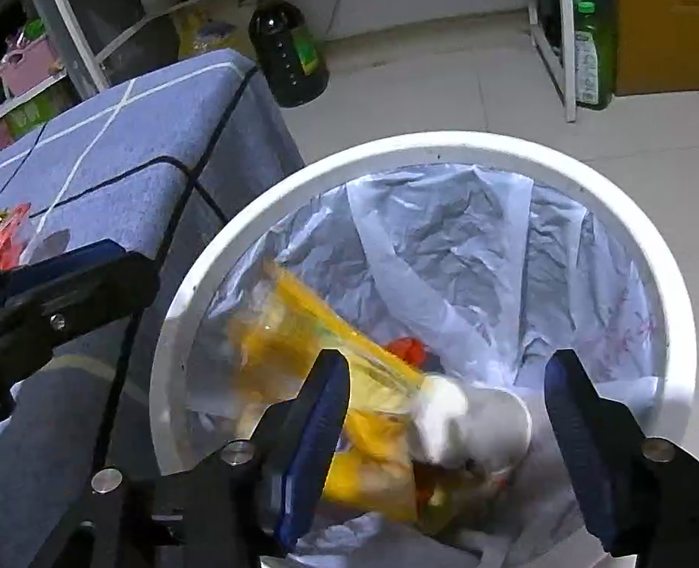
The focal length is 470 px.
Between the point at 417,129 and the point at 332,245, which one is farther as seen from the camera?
the point at 417,129

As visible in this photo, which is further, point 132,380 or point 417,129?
point 417,129

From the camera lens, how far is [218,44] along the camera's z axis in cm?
110.0

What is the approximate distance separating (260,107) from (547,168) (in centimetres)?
30.0

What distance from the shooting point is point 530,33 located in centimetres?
107.7

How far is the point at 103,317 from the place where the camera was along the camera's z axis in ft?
0.429

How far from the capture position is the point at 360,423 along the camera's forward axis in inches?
8.63

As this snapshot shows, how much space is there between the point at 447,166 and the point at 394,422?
142 mm

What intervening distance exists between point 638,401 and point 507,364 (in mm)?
182

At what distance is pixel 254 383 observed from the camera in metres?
0.250

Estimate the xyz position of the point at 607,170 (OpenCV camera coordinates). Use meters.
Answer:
(0.460, -0.204, 0.729)

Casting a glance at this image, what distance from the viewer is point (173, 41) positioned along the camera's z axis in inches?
46.73

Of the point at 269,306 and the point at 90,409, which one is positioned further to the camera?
the point at 269,306

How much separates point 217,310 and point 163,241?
2.40 inches

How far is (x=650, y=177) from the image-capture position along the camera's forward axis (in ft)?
2.249

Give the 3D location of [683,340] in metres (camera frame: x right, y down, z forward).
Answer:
(0.118, 0.023, 0.136)

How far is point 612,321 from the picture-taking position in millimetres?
190
